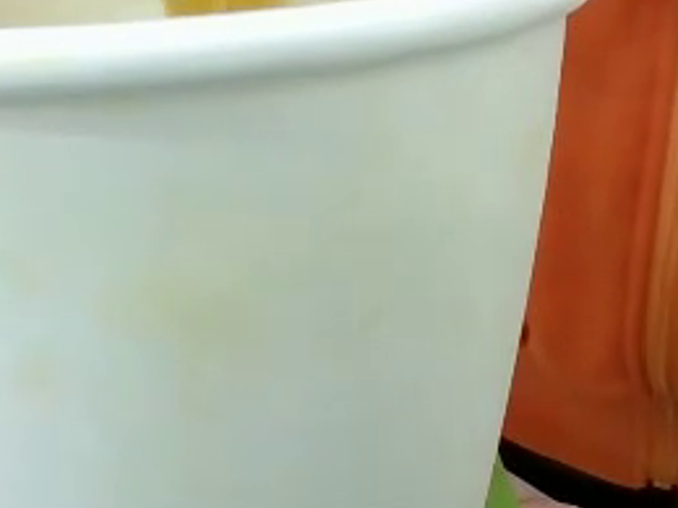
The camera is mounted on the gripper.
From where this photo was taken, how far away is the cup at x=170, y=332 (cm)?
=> 6.3
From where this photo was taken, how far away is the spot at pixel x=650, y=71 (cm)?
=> 26.1
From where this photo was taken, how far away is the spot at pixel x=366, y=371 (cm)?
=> 7.0
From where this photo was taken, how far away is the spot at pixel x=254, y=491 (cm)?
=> 7.2
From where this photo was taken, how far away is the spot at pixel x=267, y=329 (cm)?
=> 6.5
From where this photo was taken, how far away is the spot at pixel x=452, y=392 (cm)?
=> 7.9
